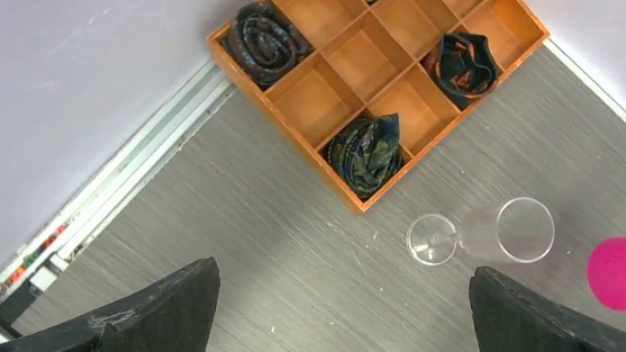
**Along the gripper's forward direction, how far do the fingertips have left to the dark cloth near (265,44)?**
Still 37.7 centimetres.

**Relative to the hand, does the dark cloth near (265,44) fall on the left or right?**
Pretty sure it's left.

